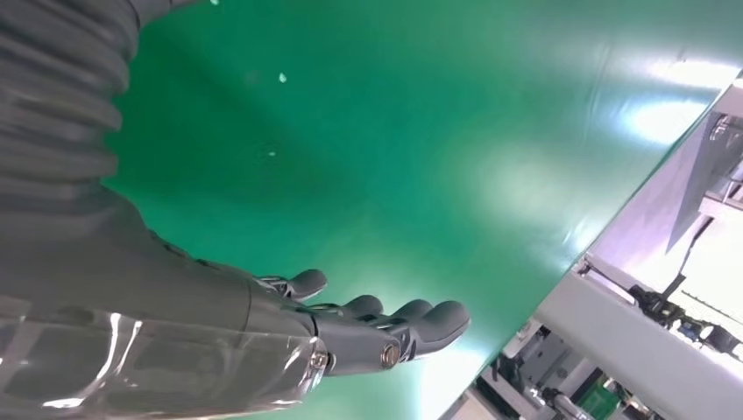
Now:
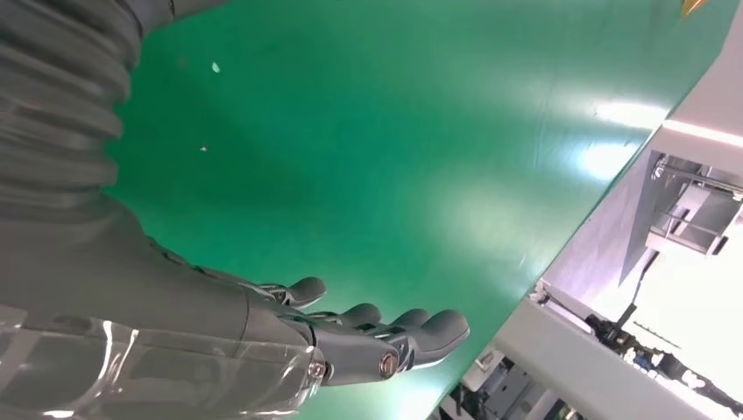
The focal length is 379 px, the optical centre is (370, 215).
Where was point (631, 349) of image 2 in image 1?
[677, 321]
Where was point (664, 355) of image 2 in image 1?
[714, 327]
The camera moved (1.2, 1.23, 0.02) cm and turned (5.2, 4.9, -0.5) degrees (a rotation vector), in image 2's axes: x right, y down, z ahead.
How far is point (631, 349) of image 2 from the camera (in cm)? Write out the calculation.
Same point in image 1: (677, 321)
Lens distortion: small
With the camera's turn undone = (677, 321) rotated by (-5.2, -4.9, 0.5) degrees = (634, 354)
Shift in y = 354 - 349 = 5 px, too small to triangulate
Depth ≈ 117.8 cm
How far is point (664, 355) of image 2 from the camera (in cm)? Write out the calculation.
Same point in image 1: (714, 327)
Lens distortion: small
With the camera's turn undone = (714, 327) rotated by (-5.2, -4.9, 0.5) degrees = (667, 359)
Shift in y = 359 - 355 = 4 px, too small to triangulate
Depth ≈ 115.1 cm
